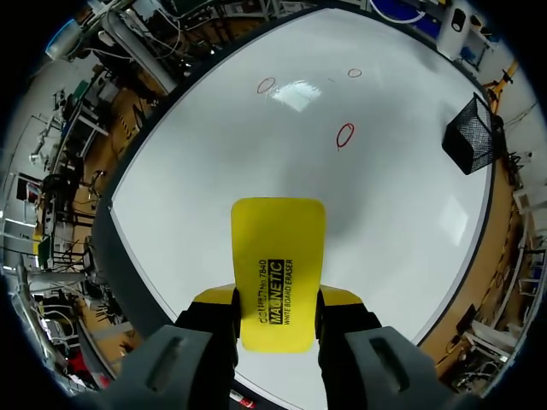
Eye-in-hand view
### In this picture, how far from the camera is the whiteboard at (402, 222) in m? Digits only.
0.18

### Straight-line distance, the eraser at (279, 273) to the point at (240, 177) in m? Digits only.
0.16

### i need the depth for the eraser at (279, 273)
Use m. Digits only.
0.09

### The point at (304, 67) is how far from the camera in m? Digits only.
0.24

### In this image, which is closer: the point at (386, 308) or the point at (243, 305)?
point at (243, 305)

### Distance of the point at (243, 305) relative to the whiteboard at (402, 222) in m? Digits only.
0.19

### Looking at this photo, what's the depth of the point at (240, 177) in m? Digits only.
0.22

